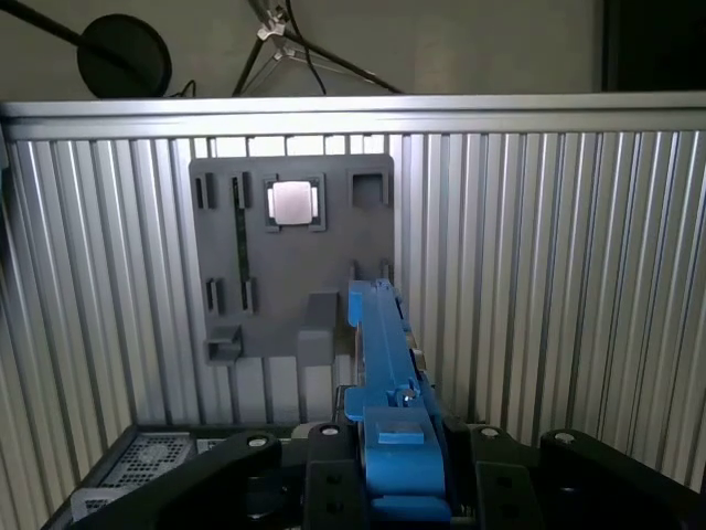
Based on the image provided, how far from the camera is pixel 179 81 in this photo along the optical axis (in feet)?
3.87

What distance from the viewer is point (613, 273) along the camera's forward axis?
1.580ft

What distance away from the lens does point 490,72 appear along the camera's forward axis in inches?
46.62

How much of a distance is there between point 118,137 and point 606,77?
121.6cm

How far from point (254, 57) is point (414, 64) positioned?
0.46 metres

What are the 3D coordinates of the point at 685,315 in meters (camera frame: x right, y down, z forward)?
(0.381, 0.050, 0.494)

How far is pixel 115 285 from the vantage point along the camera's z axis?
0.47 m

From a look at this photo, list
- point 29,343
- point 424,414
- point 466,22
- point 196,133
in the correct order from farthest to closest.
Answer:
point 466,22 → point 29,343 → point 196,133 → point 424,414

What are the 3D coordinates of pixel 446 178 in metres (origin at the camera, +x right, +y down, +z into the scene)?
(0.098, -0.097, 0.459)

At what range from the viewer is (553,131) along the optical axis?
45.4 centimetres

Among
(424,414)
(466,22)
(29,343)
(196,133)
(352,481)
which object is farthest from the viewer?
(466,22)

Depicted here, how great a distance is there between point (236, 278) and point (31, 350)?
24.8cm

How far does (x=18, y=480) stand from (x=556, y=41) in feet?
4.76

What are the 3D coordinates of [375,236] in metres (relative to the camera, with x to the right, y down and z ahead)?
(0.024, -0.036, 0.458)

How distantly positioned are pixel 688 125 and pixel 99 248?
0.63 meters

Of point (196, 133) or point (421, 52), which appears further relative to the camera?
point (421, 52)

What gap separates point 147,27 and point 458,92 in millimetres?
846

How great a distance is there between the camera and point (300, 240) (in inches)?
17.96

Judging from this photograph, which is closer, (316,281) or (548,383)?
(316,281)

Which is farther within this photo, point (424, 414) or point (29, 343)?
point (29, 343)

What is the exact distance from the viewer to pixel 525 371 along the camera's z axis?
502mm

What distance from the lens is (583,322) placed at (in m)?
0.49

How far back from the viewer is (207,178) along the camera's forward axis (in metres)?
0.44
